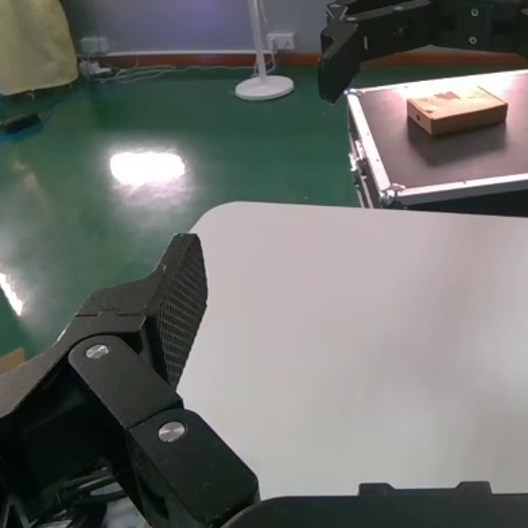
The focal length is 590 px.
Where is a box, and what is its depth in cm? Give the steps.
Location: (449, 112)
Edge pixels: (411, 119), (504, 101)
Size in the image = √((504 - 411)² + (119 - 101)²) = 95 px
Physical size ≈ 27.3 cm
Distance = focal length · physical size / size in the image = 590 · 27.3 / 95 = 169.5 cm
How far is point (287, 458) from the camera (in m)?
0.51
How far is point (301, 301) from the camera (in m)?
0.69
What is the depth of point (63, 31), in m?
3.56
